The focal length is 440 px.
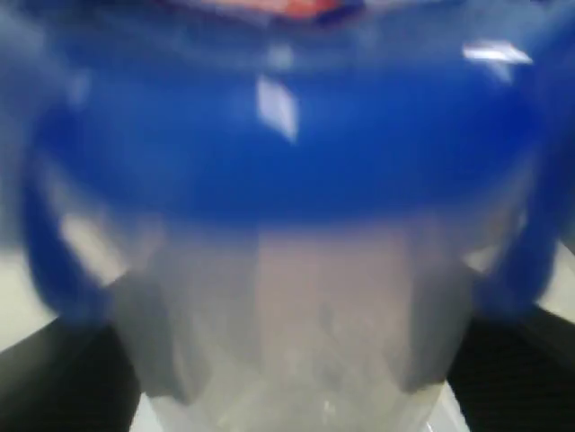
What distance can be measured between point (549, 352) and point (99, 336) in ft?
0.258

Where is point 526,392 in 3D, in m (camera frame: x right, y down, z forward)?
(0.039, 0.032, 0.073)

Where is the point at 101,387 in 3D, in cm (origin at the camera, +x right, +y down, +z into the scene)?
(-3.6, 3.7, 8.7)

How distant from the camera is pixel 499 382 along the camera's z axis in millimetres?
82

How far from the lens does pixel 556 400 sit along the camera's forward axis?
2.52 inches

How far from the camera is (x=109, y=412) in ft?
0.296

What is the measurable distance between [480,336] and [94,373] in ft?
0.247

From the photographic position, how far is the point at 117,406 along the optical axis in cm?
9.4

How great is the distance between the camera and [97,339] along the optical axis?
0.282ft

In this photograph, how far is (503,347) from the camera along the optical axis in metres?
0.080

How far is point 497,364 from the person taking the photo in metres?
0.083

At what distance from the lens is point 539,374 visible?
0.068 m

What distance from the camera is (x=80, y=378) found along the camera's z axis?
0.079 m

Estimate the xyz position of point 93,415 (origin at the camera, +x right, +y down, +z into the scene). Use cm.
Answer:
(-3.6, 4.1, 8.3)
